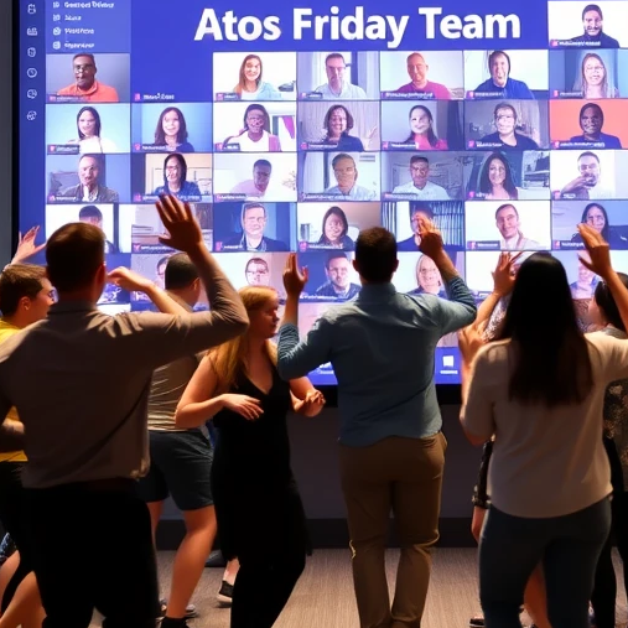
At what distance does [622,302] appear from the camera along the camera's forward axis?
3580 mm

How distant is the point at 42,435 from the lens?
3.32 meters

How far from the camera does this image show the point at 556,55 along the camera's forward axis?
22.0ft

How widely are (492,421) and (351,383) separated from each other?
0.99 m

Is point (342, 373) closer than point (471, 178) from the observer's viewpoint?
Yes

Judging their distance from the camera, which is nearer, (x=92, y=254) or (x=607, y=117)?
(x=92, y=254)

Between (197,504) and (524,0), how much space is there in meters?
3.43

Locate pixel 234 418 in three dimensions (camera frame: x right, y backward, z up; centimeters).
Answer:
(-28, -450, -37)

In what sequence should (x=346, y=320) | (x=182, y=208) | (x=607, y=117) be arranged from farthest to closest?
(x=607, y=117)
(x=346, y=320)
(x=182, y=208)

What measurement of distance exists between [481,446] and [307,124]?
6.93 feet

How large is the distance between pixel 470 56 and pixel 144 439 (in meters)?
3.99

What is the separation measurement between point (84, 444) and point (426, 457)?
5.20ft

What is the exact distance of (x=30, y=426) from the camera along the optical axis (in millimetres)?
3336

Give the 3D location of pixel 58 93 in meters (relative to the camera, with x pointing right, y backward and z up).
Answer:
(-1.41, -6.82, 1.22)

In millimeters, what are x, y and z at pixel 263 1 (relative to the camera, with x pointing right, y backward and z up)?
(-286, -6763, 1738)

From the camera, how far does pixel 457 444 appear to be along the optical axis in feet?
23.1

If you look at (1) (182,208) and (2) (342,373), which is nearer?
(1) (182,208)

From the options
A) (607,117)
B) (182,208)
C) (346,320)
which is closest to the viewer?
(182,208)

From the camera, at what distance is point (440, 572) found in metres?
6.32

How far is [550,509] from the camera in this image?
3.44 meters

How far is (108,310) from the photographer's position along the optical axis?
22.2 feet

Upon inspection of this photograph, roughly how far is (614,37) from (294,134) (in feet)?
6.12

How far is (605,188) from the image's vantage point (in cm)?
668
